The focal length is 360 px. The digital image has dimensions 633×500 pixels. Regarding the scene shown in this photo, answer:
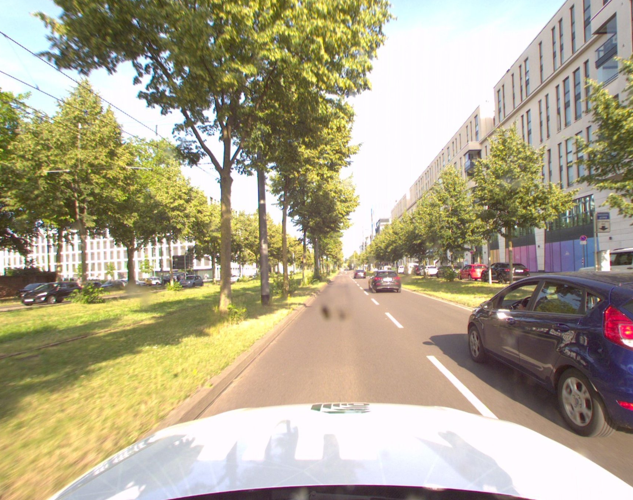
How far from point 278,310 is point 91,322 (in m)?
5.75

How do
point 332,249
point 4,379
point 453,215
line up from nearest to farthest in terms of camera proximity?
point 4,379, point 453,215, point 332,249

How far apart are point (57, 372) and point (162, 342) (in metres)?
2.13

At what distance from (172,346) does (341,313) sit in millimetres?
5996

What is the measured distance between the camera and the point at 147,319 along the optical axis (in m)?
11.3

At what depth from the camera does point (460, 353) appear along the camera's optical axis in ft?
19.9

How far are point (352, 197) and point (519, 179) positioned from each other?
1345 cm

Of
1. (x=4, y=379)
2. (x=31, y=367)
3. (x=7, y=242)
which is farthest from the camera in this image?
(x=7, y=242)

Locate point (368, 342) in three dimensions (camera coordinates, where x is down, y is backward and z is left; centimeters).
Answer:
(189, -724, -109)

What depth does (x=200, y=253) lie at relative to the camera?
60.9 m

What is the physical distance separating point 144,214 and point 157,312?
61.1 ft

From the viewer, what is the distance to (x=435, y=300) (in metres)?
15.6

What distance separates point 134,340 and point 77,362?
1.74 m

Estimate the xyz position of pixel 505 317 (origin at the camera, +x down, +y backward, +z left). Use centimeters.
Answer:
(86, -443, -243)

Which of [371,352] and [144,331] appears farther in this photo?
[144,331]

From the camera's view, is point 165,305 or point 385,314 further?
point 165,305

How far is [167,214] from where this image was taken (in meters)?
29.8

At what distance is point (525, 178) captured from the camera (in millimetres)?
16880

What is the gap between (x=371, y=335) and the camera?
7.96m

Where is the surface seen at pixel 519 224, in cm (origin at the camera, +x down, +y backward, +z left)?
(-125, -1777, -1037)

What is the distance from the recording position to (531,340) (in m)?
3.84

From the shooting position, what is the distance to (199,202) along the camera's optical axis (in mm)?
30509
